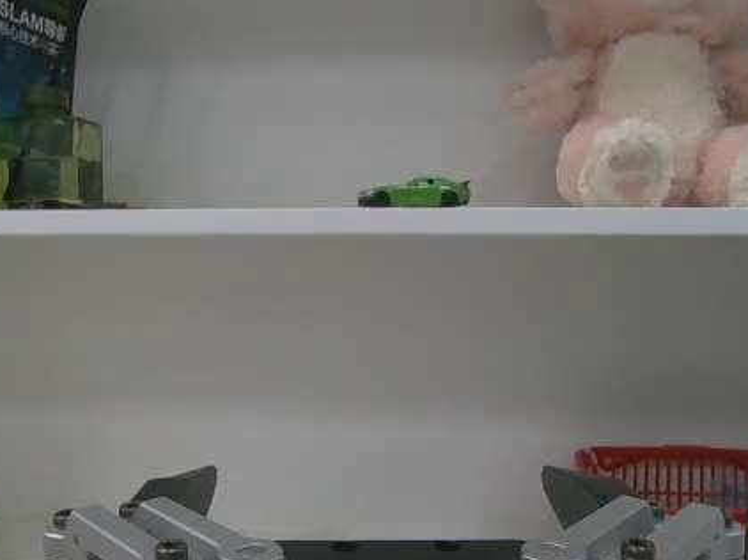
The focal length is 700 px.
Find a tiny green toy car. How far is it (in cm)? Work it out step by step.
Pixel: (426, 190)
Opposite edges: (362, 192), (470, 192)
Size in the image = 470 − 362 = 108 px
True size ≈ 7.9 cm
Distance from the camera = focal length × true size ÷ size in the image = 700 × 7.9 ÷ 108 = 51.2 cm
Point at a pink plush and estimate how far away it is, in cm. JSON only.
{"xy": [647, 0], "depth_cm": 55.8}
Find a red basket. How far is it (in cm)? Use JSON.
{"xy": [670, 477], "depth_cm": 70.6}
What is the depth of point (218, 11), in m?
0.72
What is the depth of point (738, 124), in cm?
58.1
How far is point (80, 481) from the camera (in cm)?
79.3
